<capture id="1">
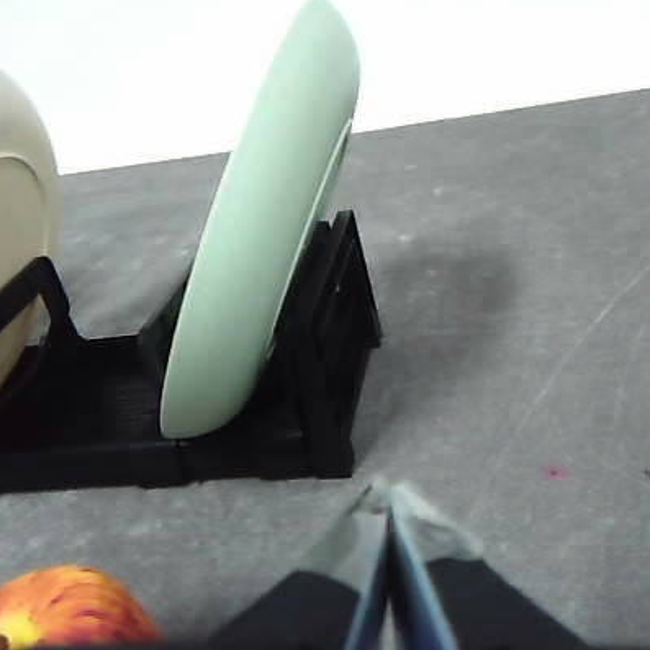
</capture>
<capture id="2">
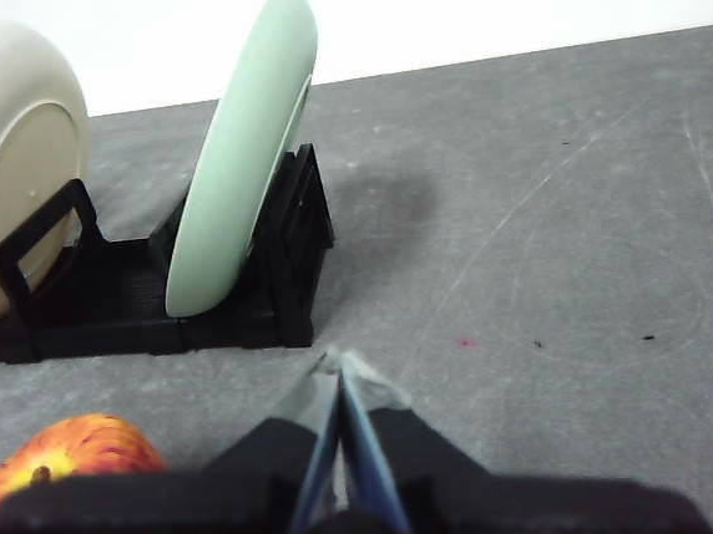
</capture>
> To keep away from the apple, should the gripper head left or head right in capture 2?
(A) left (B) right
B
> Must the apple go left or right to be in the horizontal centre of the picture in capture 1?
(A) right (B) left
A
